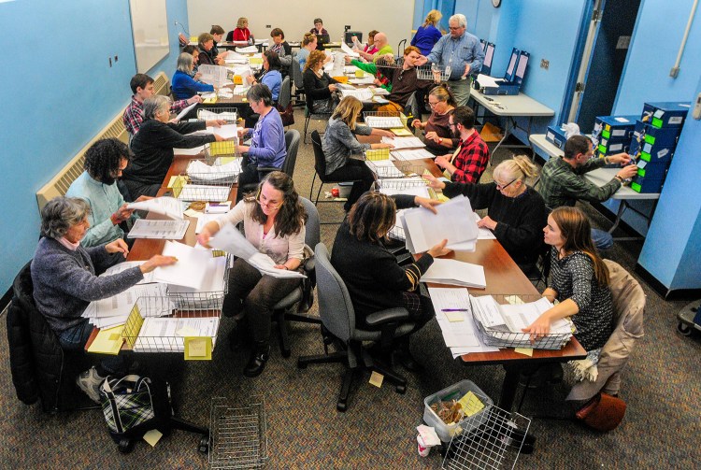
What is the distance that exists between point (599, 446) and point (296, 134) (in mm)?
3217

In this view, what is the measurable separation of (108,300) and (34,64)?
8.79 feet

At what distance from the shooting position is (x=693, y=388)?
3227 millimetres

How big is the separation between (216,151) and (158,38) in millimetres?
5559

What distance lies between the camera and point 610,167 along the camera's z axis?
4.55m

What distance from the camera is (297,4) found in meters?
11.8

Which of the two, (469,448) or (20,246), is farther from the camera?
(20,246)

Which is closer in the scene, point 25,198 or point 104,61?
point 25,198

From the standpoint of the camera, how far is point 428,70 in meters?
6.60

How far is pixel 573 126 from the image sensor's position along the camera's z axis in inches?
196

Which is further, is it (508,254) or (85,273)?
(508,254)

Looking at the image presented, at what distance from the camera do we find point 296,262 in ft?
9.94

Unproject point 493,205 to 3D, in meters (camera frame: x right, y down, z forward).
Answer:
(0.98, -0.20, 3.51)

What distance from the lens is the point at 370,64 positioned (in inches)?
314

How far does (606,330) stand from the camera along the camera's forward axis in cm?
270

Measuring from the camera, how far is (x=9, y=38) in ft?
12.3

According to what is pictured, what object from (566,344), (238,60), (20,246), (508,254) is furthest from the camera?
(238,60)

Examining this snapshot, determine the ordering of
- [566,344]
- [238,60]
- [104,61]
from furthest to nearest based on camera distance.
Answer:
[238,60] → [104,61] → [566,344]

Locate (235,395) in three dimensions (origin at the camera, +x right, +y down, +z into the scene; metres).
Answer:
(-0.69, 0.96, 3.06)

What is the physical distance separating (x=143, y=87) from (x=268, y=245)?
270cm

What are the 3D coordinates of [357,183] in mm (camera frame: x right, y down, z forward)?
(66, -488, 4883)

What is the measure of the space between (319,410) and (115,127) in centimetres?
451

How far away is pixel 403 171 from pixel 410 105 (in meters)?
1.89
